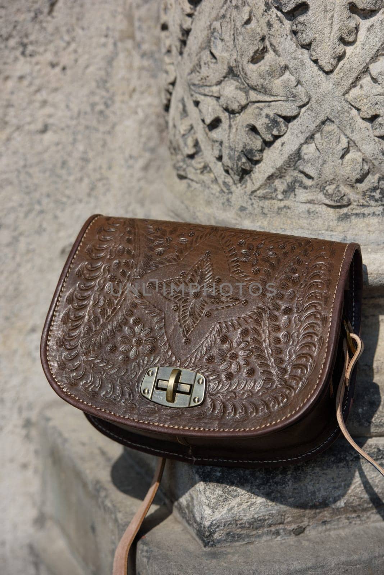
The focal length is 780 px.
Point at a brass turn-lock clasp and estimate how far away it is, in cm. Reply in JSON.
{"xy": [173, 387], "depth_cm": 59.3}
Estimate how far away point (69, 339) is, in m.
0.636
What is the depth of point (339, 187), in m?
0.654
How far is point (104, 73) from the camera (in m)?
0.825
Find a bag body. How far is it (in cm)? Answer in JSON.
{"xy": [204, 340], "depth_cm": 60.9}
